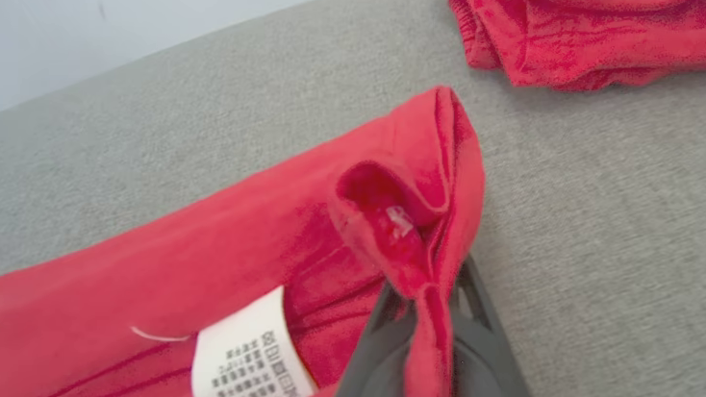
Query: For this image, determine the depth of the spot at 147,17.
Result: Depth: 0.565 meters.
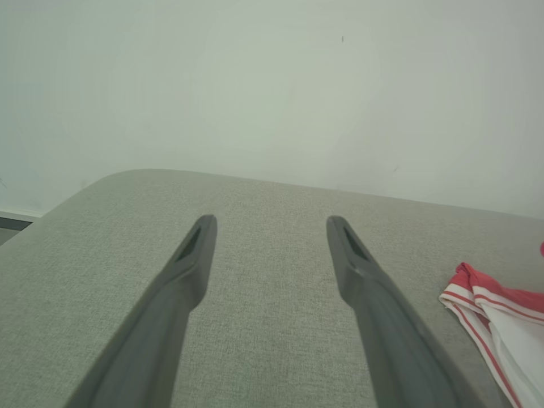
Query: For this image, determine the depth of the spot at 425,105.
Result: Depth: 0.595 meters.
